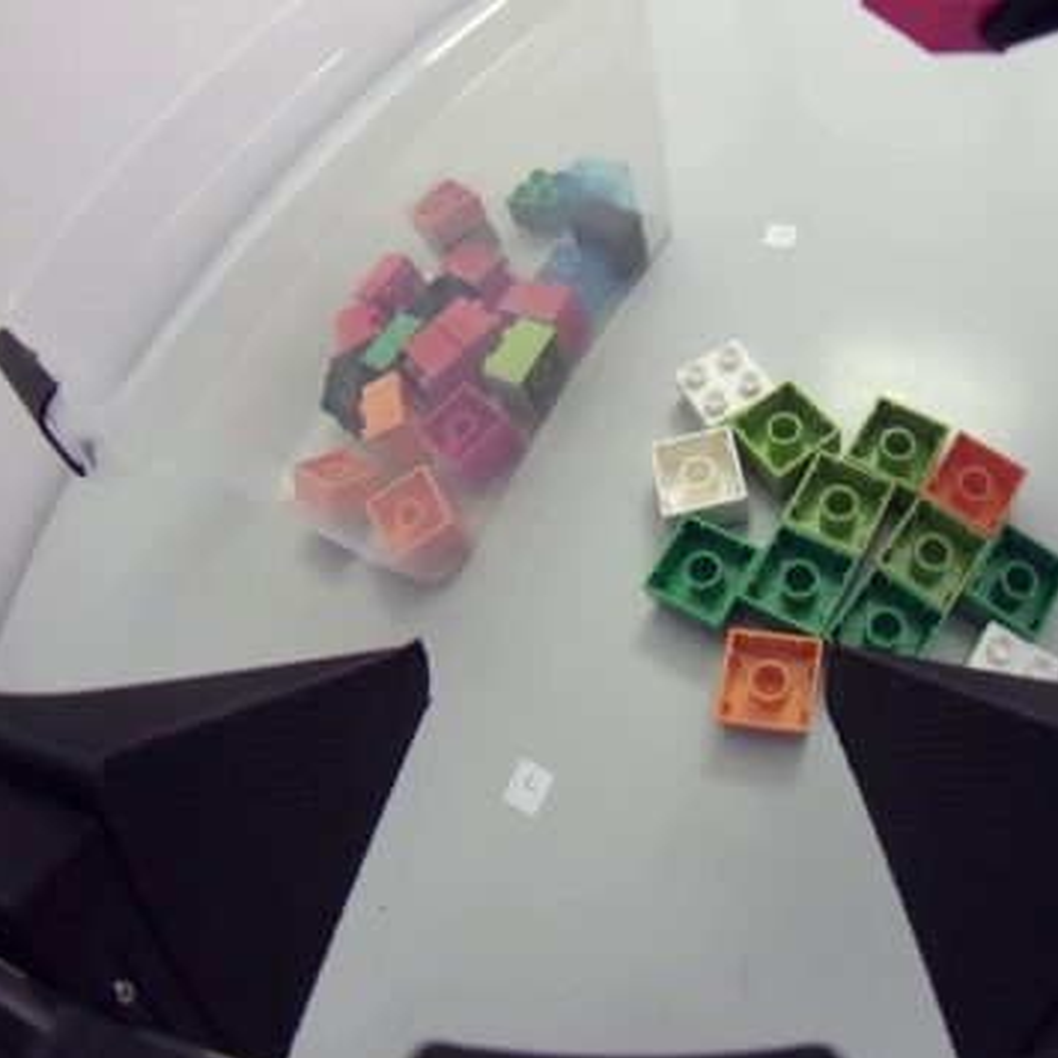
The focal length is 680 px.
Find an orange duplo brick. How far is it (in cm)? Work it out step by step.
Location: (767, 675)
Edge pixels: (761, 728), (775, 633)
Apparent size = √((775 - 761)² + (728 - 633)²) = 96 px
True size ≈ 3.2 cm
Depth = focal length · true size / apparent size = 680 · 3.2 / 96 = 22.7 cm
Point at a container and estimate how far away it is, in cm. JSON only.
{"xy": [171, 359], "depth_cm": 11.9}
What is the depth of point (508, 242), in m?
0.226
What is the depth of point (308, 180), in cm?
13.3
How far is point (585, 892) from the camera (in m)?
0.210
